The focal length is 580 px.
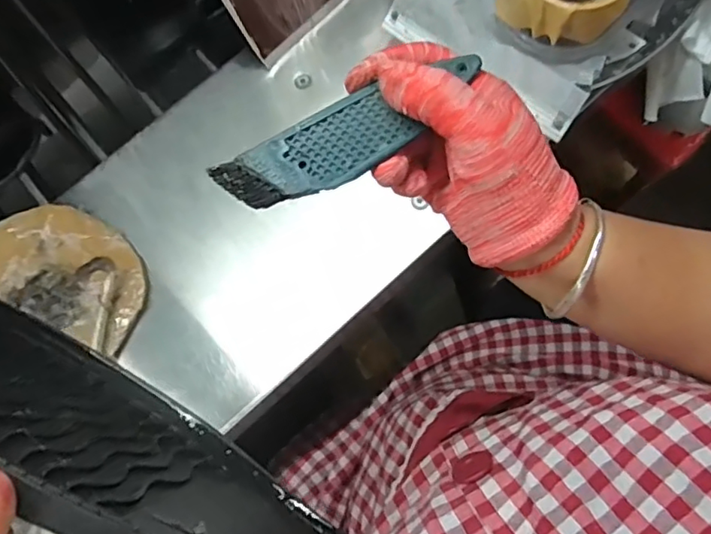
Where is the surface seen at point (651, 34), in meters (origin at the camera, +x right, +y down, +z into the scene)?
(0.227, -0.178, 0.414)

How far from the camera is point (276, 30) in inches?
18.79

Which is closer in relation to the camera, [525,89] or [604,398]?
[604,398]

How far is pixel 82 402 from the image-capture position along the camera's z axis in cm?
23.1

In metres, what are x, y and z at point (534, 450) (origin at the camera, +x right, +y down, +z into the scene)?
(0.093, 0.094, 0.291)

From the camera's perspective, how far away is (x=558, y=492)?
0.265m

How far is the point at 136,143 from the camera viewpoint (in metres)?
0.506

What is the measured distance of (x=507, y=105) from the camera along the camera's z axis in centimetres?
26.2

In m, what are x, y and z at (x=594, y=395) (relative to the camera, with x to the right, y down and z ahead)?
(0.134, 0.071, 0.310)

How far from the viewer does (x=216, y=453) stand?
241mm

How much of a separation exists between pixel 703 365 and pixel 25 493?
1.045ft

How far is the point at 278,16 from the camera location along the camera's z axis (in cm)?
47.0

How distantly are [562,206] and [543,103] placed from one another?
171 mm

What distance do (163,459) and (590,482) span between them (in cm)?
18.6

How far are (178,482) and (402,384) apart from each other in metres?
0.351

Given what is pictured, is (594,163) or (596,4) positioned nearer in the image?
(596,4)

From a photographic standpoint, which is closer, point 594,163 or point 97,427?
point 97,427

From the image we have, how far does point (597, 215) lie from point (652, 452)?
0.374 ft

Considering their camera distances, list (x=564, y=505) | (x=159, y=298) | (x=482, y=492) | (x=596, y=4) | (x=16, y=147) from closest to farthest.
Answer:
(x=564, y=505), (x=482, y=492), (x=596, y=4), (x=16, y=147), (x=159, y=298)

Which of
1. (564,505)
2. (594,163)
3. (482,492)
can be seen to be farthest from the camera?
(594,163)

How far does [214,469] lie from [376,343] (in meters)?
0.904

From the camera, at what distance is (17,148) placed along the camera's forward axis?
53.6 cm

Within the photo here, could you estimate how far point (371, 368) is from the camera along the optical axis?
112.7cm
